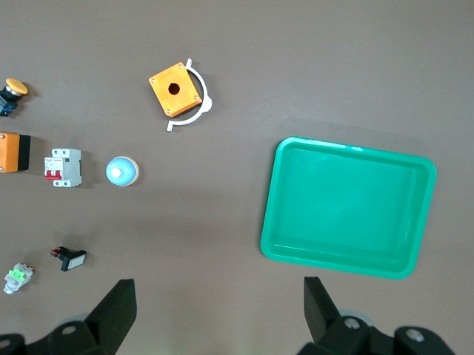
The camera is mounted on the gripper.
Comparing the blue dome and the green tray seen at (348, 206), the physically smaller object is the blue dome.
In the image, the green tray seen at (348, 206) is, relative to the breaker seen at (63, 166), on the right.
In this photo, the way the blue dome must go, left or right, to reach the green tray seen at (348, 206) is right.
